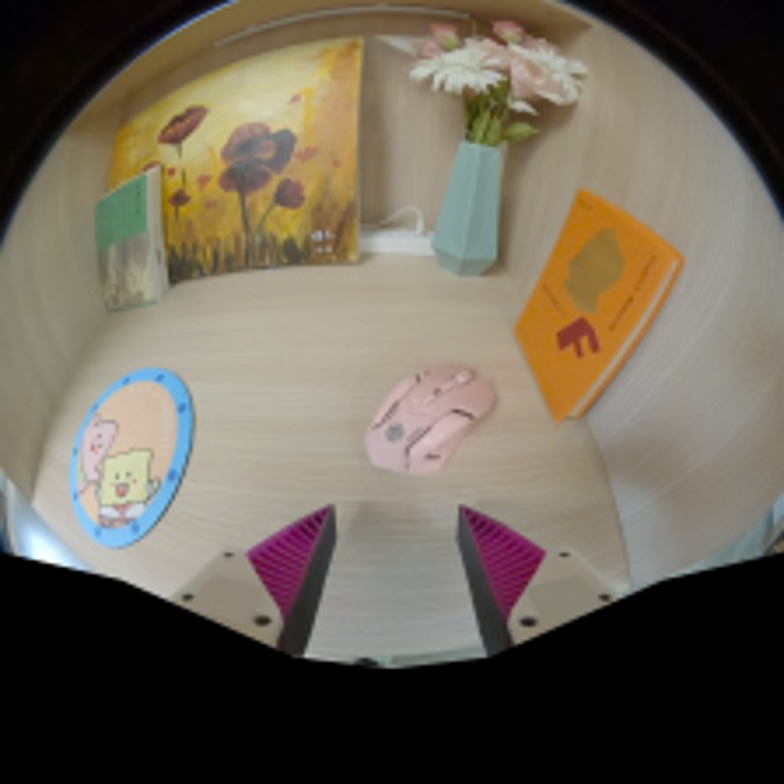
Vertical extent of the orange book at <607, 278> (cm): 18.2
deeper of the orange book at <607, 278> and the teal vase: teal vase
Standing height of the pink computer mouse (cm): 4.0
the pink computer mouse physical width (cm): 6.0
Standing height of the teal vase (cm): 19.0
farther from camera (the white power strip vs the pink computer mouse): white power strip
